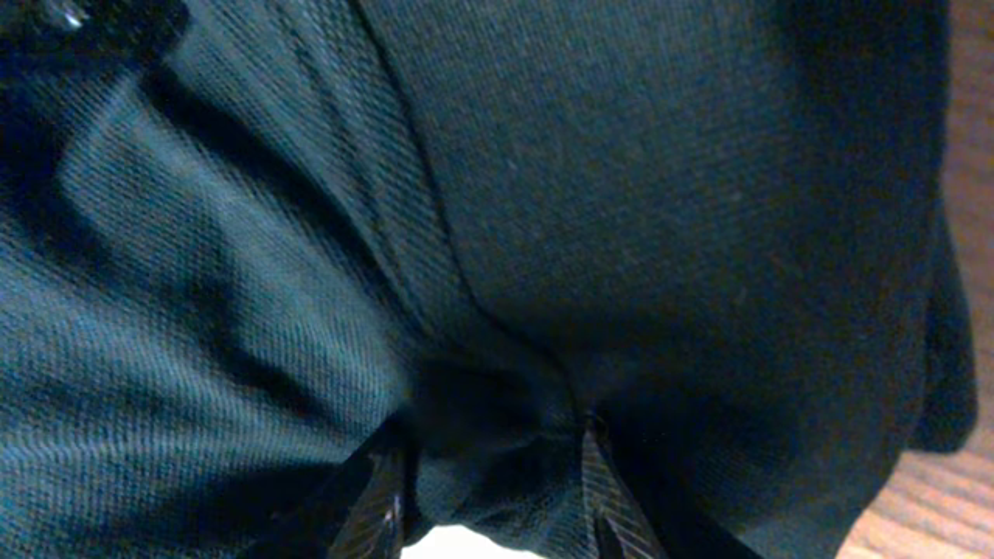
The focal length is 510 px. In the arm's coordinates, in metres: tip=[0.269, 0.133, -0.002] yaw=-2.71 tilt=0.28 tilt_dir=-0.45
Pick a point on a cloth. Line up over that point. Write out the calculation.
Cloth: at (653, 187)
Where the gripper would land: (491, 462)
Error right in the picture: about 0.026 m
Error up in the picture: about 0.051 m
Picture right, in the arm's axes = (cos(yaw), sin(yaw)) = (cos(-2.71), sin(-2.71)) = (-0.908, -0.418)
Picture up, in the arm's axes = (-sin(yaw), cos(yaw)) = (0.418, -0.908)
Move = error right * picture right + error up * picture up = 0.026 * (-0.908, -0.418) + 0.051 * (0.418, -0.908) = (-0.002, -0.057) m
Target = tip + move = (0.269, 0.133) + (-0.002, -0.057) = (0.267, 0.076) m
Length of the move = sqrt((-0.002)^2 + (-0.057)^2) = 0.057 m
Lined up already (within 0.02 m)? 0.057 >= 0.02, so no
